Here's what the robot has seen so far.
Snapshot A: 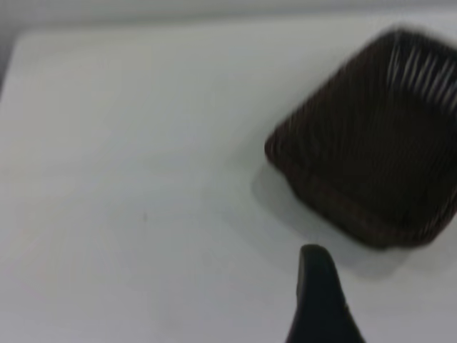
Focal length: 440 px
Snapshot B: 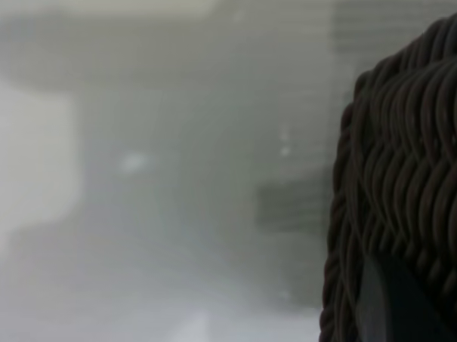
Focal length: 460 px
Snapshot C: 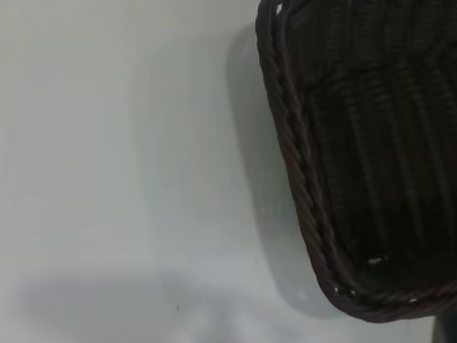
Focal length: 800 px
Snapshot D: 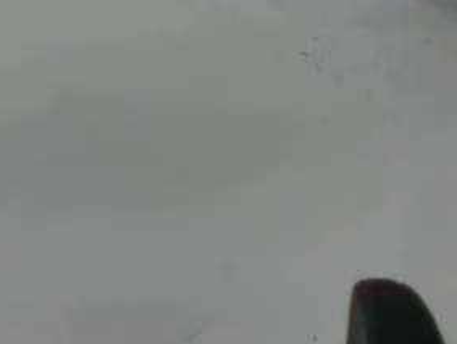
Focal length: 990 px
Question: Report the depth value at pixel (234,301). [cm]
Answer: About 43.0 cm.

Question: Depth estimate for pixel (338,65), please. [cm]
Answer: Roughly 47.5 cm.

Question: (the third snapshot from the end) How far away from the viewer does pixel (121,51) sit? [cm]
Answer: Close to 19.2 cm.

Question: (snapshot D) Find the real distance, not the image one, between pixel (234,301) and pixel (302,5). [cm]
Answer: About 15.2 cm.

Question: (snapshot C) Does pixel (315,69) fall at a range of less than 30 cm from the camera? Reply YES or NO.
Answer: NO

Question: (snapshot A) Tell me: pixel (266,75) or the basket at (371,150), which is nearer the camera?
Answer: The basket at (371,150) is closest.

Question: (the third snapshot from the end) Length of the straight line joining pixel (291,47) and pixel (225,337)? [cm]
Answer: Approximately 13.8 cm.

